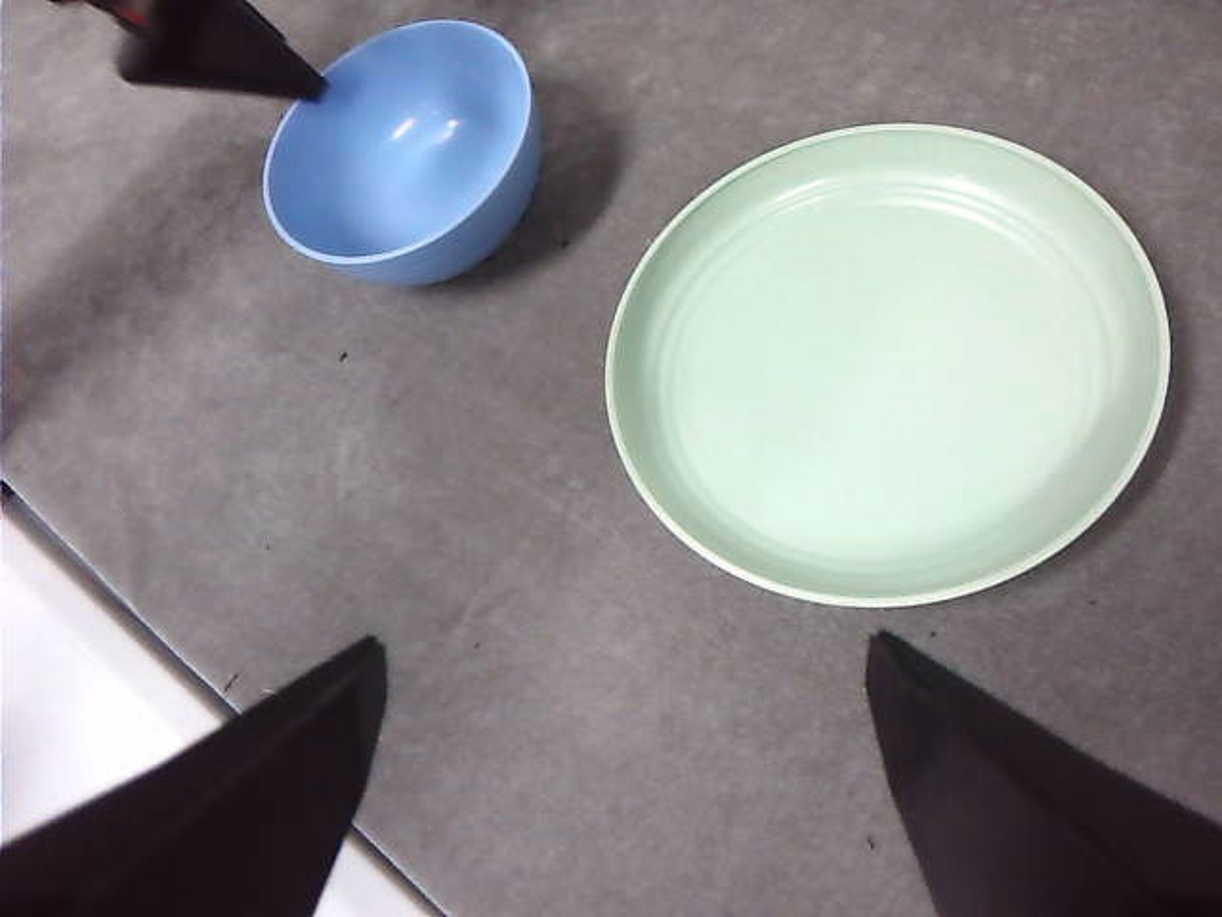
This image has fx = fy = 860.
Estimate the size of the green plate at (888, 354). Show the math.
Physical size ~ 20.0 cm
Edge pixels: (608, 364), (1167, 364)
Size in the image = 1167 - 608 = 559 px
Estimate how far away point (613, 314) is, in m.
0.39
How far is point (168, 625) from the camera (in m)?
0.39
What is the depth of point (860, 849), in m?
0.28
